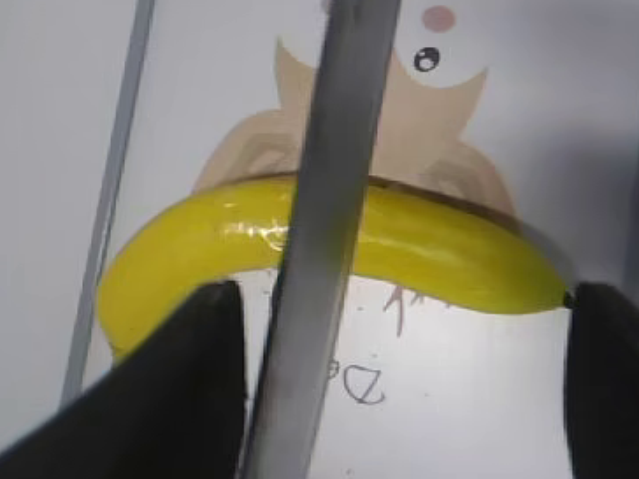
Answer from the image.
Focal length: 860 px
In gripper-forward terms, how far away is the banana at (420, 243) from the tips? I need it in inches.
The banana at (420, 243): 7.0 in.

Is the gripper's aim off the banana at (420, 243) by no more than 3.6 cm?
no

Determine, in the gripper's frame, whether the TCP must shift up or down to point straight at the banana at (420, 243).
Move down.

